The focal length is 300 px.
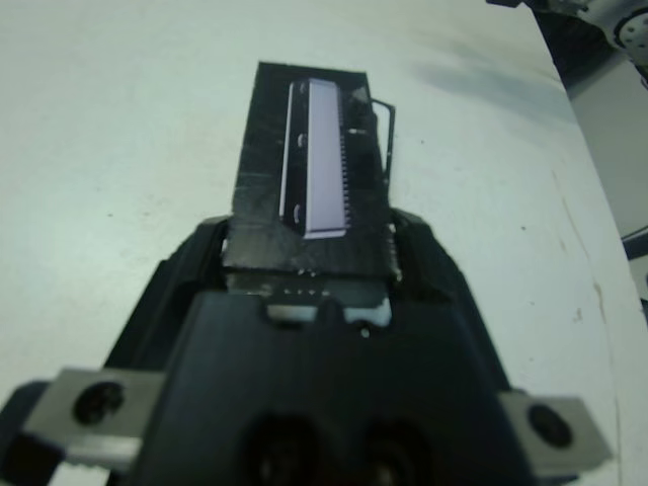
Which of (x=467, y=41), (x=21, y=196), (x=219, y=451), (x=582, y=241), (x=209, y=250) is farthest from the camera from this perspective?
(x=467, y=41)

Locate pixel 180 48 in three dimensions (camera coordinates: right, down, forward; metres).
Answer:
(-0.095, -0.146, 0.220)

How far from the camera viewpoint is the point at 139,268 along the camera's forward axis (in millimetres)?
141

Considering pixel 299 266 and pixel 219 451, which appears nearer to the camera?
pixel 219 451

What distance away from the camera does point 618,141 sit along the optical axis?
42.3 cm

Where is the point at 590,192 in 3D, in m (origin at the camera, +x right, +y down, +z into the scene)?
(0.236, -0.044, 0.245)

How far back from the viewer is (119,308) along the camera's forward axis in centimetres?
13.2

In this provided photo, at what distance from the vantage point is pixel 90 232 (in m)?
0.14

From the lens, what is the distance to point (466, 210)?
0.676ft

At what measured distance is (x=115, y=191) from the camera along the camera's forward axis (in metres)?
0.16

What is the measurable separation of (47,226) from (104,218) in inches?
0.95

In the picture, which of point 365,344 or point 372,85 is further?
point 372,85

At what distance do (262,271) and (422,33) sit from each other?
33.9 cm

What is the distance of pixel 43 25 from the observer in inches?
7.80

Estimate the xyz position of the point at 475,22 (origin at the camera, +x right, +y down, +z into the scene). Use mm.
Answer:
(195, -260, 344)

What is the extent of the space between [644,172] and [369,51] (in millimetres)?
407

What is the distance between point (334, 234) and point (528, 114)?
11.35 inches

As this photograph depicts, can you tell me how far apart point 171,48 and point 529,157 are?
29.4 centimetres

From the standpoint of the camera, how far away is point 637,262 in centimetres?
34.4

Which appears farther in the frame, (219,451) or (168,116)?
(168,116)

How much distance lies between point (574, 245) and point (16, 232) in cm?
33.7

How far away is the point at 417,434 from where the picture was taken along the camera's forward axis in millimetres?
41

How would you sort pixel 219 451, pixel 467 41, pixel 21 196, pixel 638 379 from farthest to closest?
pixel 467 41 → pixel 638 379 → pixel 21 196 → pixel 219 451
